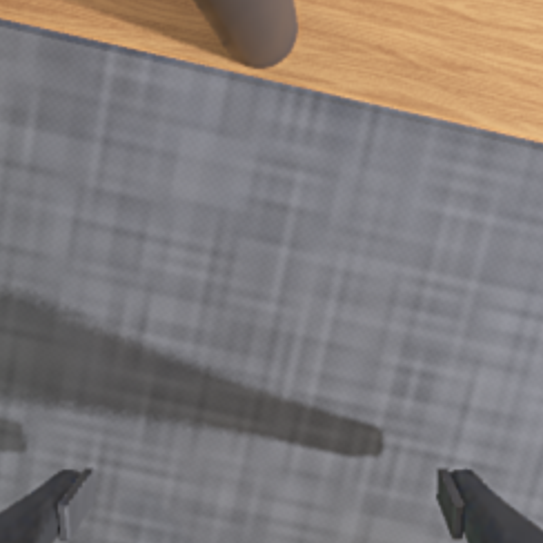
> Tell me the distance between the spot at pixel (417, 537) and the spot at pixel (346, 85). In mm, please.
Approx. 724 millimeters
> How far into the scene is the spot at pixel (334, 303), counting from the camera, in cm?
Approx. 16.2 centimeters
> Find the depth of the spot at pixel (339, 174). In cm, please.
Approx. 15.9 centimeters
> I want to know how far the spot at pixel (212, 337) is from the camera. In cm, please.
Approx. 16.5 centimeters
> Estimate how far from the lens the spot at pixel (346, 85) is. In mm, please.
Approx. 833 millimeters
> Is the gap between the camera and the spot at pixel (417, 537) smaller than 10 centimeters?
No
